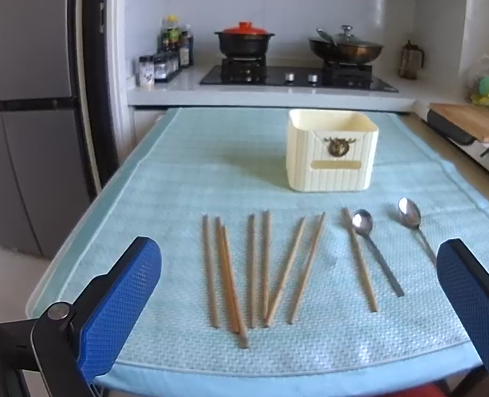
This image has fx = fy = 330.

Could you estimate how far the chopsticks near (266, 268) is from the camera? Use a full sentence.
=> Measured from the camera, the chopsticks near (266, 268) are 442 millimeters away.
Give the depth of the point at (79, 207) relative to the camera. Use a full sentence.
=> Seen from the camera, the point at (79, 207) lies at a depth of 1247 millimeters.
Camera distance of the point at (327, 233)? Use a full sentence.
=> From where the picture was taken, the point at (327, 233) is about 505 millimeters away.
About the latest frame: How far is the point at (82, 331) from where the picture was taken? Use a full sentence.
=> The point at (82, 331) lies at roughly 72 millimeters from the camera.
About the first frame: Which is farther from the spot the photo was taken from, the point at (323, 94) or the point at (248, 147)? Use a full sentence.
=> Measured from the camera, the farther of the point at (323, 94) and the point at (248, 147) is the point at (323, 94).
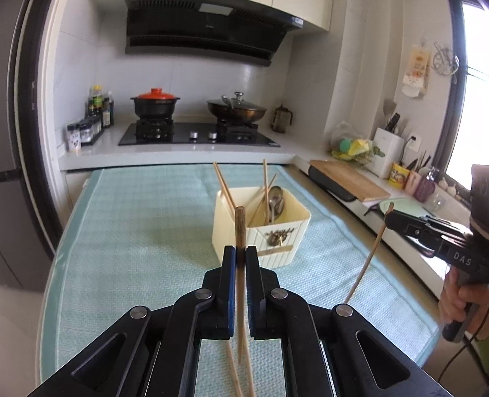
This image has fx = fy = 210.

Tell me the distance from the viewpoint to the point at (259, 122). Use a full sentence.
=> From the lens, the point at (259, 122) is about 1414 millimeters away.
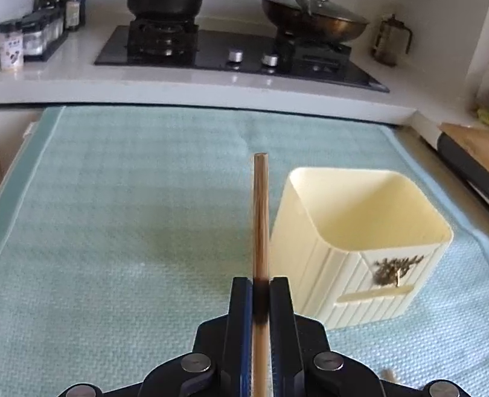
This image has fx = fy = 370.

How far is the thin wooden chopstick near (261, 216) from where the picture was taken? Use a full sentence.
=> From the viewpoint of this photo, the thin wooden chopstick near (261, 216) is 154 millimeters away.
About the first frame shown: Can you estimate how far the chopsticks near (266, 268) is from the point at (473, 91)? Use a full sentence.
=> Measured point to point, the point at (473, 91) and the chopsticks near (266, 268) are 1134 millimeters apart.
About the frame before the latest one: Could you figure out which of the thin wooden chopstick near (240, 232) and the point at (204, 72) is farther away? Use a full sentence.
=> Of the thin wooden chopstick near (240, 232) and the point at (204, 72), the one with the larger depth is the point at (204, 72).
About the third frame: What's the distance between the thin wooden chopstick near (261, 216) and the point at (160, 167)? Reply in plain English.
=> Straight-line distance, the thin wooden chopstick near (261, 216) to the point at (160, 167): 446 millimeters.
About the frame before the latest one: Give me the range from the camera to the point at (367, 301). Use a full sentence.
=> From the lens, the point at (367, 301) is about 362 millimeters away.
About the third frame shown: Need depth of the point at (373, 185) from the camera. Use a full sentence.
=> The camera is separated from the point at (373, 185) by 425 millimeters.
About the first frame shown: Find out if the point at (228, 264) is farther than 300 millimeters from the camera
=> Yes
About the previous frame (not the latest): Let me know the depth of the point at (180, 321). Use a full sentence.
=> Looking through the camera, the point at (180, 321) is about 64 millimeters away.
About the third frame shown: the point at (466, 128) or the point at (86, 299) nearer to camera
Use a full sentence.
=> Out of the point at (466, 128) and the point at (86, 299), closest to the camera is the point at (86, 299).
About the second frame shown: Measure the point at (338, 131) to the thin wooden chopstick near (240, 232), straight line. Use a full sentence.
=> Going straight from the point at (338, 131) to the thin wooden chopstick near (240, 232) covers 1106 millimeters.
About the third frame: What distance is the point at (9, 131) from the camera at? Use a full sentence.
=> The distance from the camera to the point at (9, 131) is 702 millimeters.
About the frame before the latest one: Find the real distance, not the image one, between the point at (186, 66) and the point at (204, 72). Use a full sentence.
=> Between the point at (186, 66) and the point at (204, 72), the distance is 122 millimeters.
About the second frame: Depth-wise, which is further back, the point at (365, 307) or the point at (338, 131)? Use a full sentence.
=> Comparing the point at (365, 307) with the point at (338, 131), the object at greater depth is the point at (338, 131).
